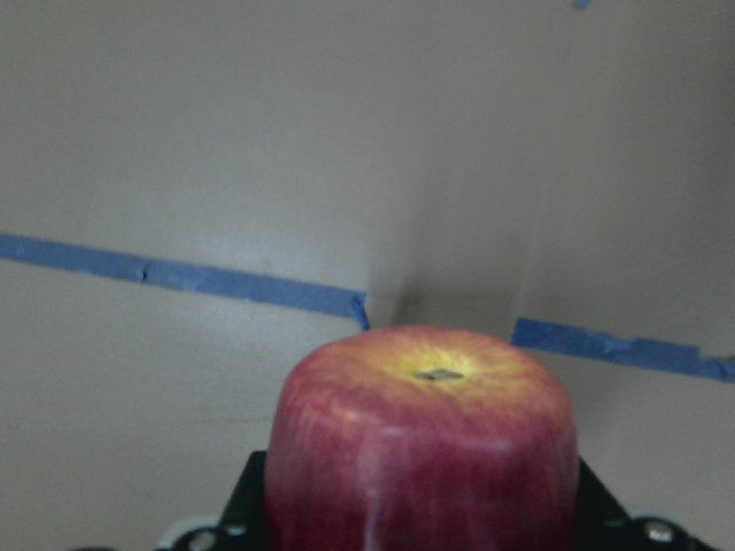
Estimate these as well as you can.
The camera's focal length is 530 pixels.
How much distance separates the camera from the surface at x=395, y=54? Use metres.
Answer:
About 0.165 metres
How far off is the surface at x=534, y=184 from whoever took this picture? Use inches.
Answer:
About 6.6 inches
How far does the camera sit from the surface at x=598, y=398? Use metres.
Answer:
About 0.179 metres
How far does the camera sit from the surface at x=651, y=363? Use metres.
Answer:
About 0.174 metres
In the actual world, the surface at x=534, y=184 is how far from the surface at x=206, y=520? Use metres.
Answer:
About 0.175 metres
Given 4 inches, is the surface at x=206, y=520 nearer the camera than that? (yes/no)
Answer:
No
